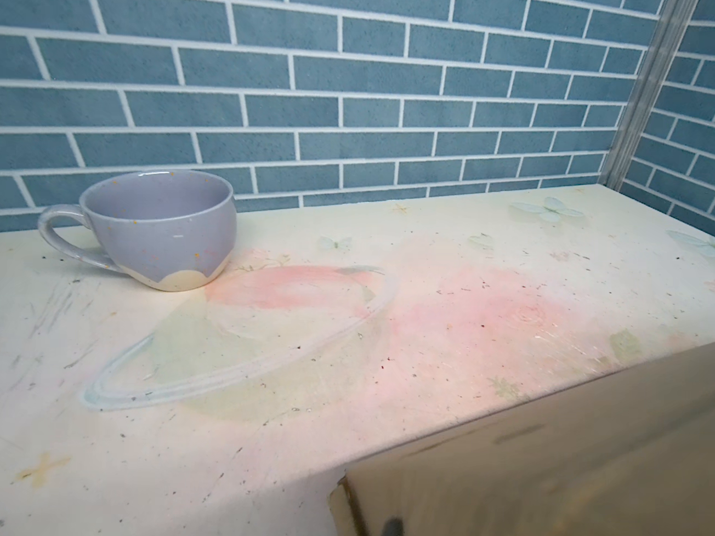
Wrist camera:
[request] Is the camera more than 400 millimeters away from the surface at (572, 224)?
[reply] yes
[request] Check whether the distance from the camera to the surface at (225, 437) exceeds 520 millimeters.
[reply] no
[request] How far is the surface at (154, 355) to the surface at (279, 475)? I need it in mm. Tell me briefly.
[reply] Somewhere around 152 millimeters.
[request] Checking: how far is the surface at (572, 224) from the surface at (225, 437)? I need it in mm. Tell me briefly.
[reply] Estimated: 551 millimeters.
[request] Based on this photo, what's the distance between the surface at (282, 263) and the surface at (706, 297)? I need it in mm. Tell me briefly.
[reply] 500 millimeters
[request] Tell me the distance from the viewpoint to the surface at (282, 263). I need it in mm. Answer in a sentence.
[reply] It's about 430 millimeters away.
